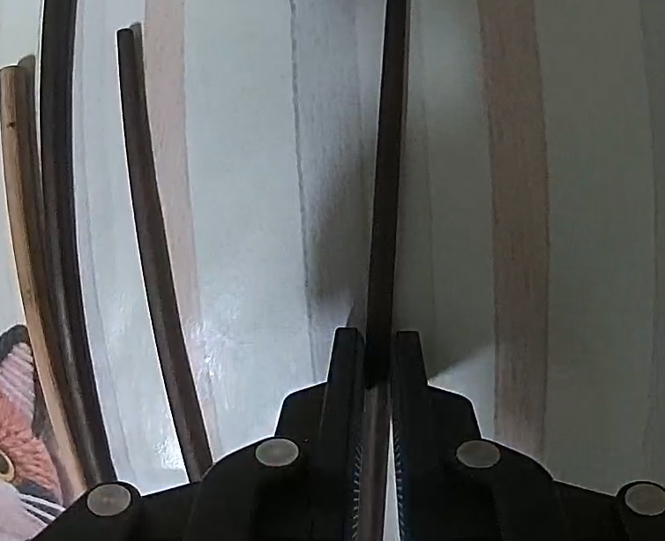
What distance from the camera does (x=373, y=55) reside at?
0.392 feet

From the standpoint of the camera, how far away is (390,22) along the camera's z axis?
0.376ft

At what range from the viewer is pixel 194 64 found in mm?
128

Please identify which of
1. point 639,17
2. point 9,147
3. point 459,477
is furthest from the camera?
point 9,147

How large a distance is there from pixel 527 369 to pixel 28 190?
0.146 m

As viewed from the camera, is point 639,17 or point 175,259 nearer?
point 639,17

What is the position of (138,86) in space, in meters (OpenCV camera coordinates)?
(-0.052, -0.047, 0.131)

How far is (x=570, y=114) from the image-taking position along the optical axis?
113 mm

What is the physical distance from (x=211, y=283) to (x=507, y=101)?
0.284 feet

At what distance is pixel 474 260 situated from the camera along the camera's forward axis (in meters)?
0.125

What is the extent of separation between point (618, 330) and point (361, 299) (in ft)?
0.215

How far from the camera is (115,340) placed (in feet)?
0.491

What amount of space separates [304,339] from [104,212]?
0.066 m

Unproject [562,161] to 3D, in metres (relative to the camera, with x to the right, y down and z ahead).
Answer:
(0.053, -0.025, 0.116)

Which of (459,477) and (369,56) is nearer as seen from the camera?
(459,477)

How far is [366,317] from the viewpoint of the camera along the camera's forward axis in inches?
5.24

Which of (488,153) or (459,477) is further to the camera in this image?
(488,153)

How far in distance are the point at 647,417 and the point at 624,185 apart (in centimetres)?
6.4

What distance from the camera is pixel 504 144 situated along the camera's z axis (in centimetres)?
11.8

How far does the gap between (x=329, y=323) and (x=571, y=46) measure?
0.294 ft

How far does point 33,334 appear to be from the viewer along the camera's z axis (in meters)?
0.146

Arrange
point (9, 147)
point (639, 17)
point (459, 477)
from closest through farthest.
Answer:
point (459, 477)
point (639, 17)
point (9, 147)

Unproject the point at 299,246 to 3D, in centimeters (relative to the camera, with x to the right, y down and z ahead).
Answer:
(-0.8, -0.6, 13.2)
